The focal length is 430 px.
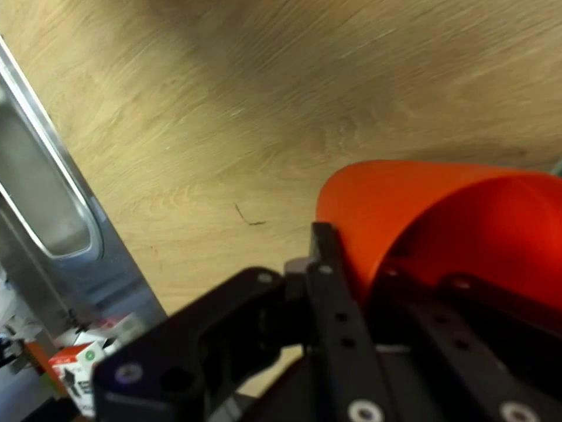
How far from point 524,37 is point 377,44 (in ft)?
0.265

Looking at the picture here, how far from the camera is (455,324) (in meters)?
0.098

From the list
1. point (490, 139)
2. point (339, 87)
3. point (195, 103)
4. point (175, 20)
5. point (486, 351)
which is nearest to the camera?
point (486, 351)

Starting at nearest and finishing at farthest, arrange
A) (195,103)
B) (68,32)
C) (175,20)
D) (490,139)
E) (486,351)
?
(486,351), (490,139), (175,20), (195,103), (68,32)

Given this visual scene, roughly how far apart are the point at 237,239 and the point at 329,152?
166 mm

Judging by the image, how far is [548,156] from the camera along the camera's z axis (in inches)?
10.04

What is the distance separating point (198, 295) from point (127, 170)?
188 millimetres

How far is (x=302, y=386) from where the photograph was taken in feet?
0.281

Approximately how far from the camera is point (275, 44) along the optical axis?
32.4cm

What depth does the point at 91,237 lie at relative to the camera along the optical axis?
29.23 inches

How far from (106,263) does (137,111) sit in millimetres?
398

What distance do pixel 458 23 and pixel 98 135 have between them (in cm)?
43.8

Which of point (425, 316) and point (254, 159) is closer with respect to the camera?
point (425, 316)

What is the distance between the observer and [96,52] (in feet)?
1.495

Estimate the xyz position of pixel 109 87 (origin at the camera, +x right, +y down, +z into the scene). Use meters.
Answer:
(-0.194, -0.140, 0.473)

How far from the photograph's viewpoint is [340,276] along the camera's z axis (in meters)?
0.125

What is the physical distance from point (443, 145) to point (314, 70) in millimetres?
104

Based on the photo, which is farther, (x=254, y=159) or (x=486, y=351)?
(x=254, y=159)

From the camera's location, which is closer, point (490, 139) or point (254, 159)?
point (490, 139)

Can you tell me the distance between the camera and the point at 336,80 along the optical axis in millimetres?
308

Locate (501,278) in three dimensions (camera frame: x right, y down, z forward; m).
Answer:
(0.090, 0.028, 0.185)

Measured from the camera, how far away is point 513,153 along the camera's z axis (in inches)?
10.43

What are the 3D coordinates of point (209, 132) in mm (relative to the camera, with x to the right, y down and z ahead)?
(-69, -76, 410)
